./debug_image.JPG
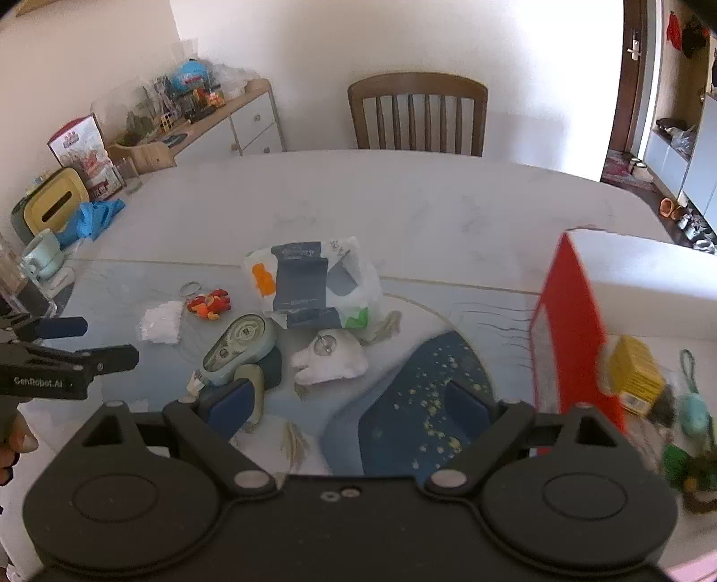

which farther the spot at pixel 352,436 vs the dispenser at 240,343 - the dispenser at 240,343
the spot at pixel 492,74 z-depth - 843 millimetres
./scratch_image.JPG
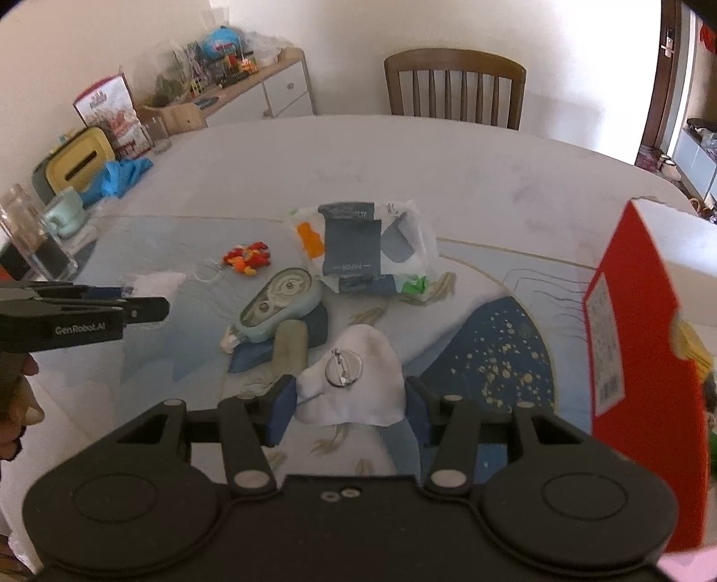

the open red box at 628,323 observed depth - 153 millimetres
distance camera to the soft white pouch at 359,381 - 137 millimetres
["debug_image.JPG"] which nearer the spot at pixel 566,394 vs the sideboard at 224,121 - the spot at pixel 566,394
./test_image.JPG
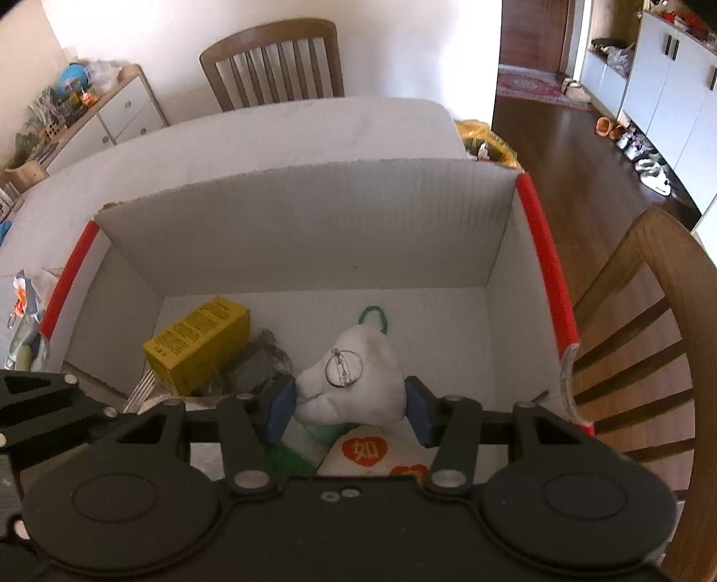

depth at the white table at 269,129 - 388 millimetres
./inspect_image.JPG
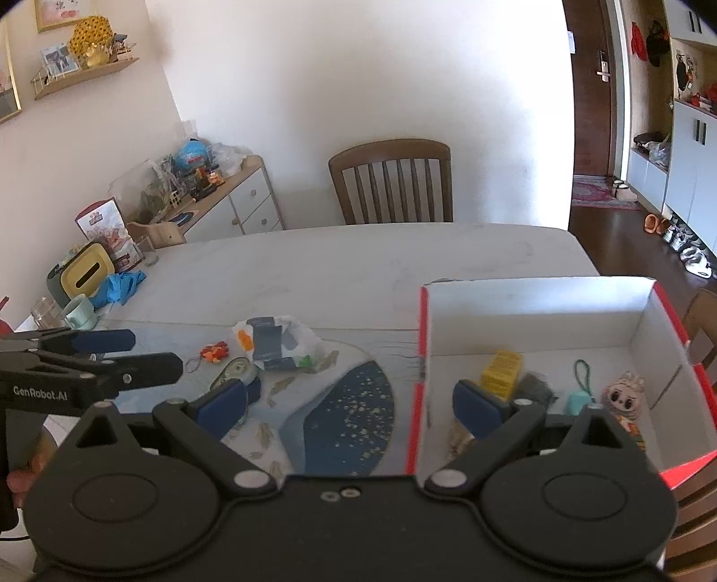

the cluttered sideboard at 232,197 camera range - 1127 millimetres
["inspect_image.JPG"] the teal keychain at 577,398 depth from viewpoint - 277 millimetres
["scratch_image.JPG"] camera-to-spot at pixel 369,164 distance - 407 millimetres
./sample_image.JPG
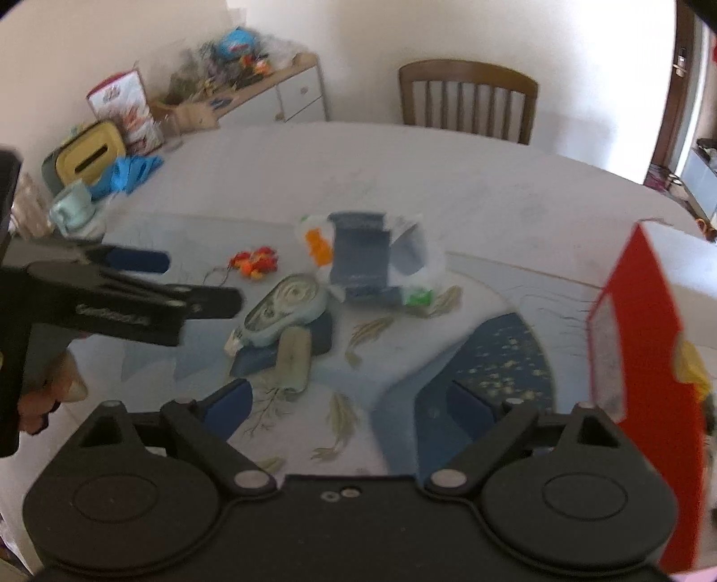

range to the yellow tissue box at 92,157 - 519 millimetres
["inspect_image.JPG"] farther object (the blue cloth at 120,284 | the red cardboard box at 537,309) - the blue cloth
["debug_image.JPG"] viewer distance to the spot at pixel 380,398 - 248 millimetres
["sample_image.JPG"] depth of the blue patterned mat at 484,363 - 229 millimetres
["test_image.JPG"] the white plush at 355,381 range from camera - 134 millimetres
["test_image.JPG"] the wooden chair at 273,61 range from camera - 856 millimetres
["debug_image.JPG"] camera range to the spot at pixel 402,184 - 443 millimetres
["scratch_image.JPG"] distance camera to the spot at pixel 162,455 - 57 millimetres
